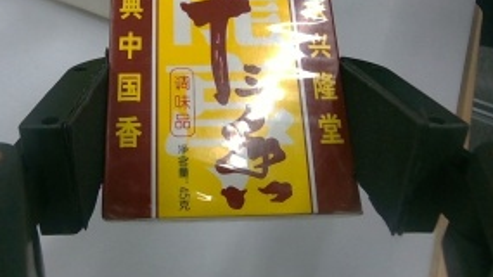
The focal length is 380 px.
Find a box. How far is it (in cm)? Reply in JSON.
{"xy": [229, 142], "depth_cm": 8.0}
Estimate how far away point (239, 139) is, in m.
0.081
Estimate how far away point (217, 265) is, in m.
0.169
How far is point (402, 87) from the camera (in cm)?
7.6
